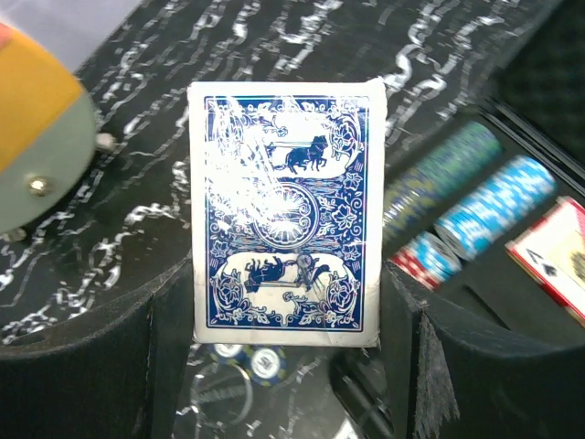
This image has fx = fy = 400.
I'd like to know which is nearer the camera: the surface at column 5, row 219 or the surface at column 357, row 419.

The surface at column 357, row 419

what is distance of the surface at column 113, row 22 to the camera

About 0.588m

What's the depth to the surface at column 567, row 237?

About 0.292m

What's the camera's distance to the surface at column 535, row 319?

About 0.286m

